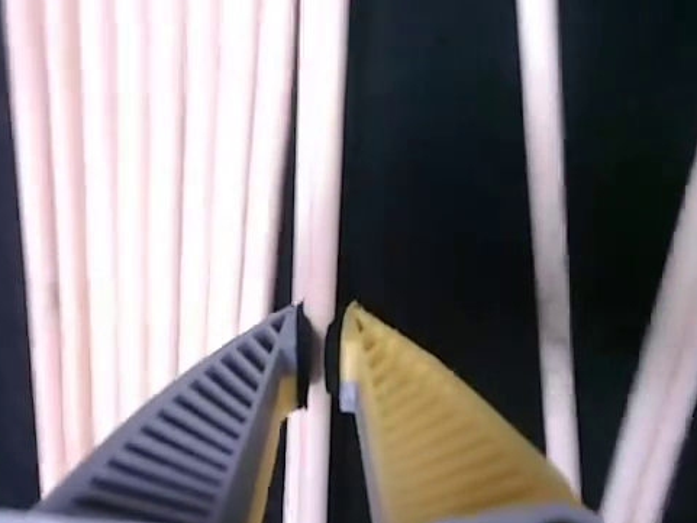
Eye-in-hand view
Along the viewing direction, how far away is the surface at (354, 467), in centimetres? Depth: 13.8 centimetres.
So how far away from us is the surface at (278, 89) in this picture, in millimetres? The camera is 106 millimetres from the surface at (278, 89).
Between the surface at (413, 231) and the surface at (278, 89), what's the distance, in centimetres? Around 3.4 centimetres, point to point.
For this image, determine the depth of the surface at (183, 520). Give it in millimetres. It's 80 millimetres away.
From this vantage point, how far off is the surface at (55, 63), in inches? 4.1 inches from the camera.
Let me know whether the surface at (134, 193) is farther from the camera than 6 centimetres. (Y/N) Y
